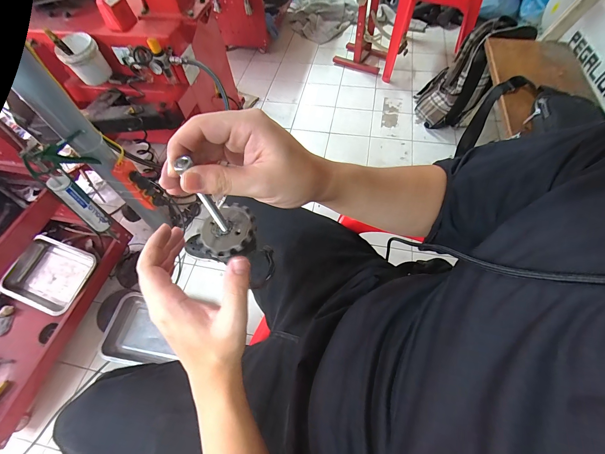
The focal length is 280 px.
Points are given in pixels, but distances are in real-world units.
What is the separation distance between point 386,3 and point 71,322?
2.77 m

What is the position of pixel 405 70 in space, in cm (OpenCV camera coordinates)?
(65.8, -99.7, 176.1)

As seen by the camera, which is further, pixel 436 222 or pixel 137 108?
pixel 137 108

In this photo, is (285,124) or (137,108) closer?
(137,108)

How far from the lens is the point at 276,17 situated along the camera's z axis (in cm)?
203.5

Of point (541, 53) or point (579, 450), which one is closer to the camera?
point (579, 450)

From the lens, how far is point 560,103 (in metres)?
0.75

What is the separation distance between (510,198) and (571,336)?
141mm

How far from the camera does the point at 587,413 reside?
12.2 centimetres

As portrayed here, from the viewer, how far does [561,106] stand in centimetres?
74.9

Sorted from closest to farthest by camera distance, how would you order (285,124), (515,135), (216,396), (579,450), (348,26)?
(579,450) → (216,396) → (515,135) → (285,124) → (348,26)

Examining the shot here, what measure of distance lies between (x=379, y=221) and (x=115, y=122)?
1.09 metres

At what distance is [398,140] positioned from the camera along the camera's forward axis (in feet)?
4.60

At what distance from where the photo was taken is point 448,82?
1248 mm

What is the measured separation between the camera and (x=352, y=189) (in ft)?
0.86

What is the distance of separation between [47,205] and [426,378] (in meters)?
1.39

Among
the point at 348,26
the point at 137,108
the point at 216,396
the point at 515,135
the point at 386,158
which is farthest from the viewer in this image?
the point at 348,26

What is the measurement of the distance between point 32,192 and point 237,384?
0.96m

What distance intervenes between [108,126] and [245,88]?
0.89 metres

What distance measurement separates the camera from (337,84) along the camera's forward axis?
167.5 centimetres

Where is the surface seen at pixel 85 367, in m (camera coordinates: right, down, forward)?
(-0.723, 0.469, 0.923)

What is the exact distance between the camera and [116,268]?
1.08m

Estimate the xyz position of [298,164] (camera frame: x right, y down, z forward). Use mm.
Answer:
(-3, -48, 212)
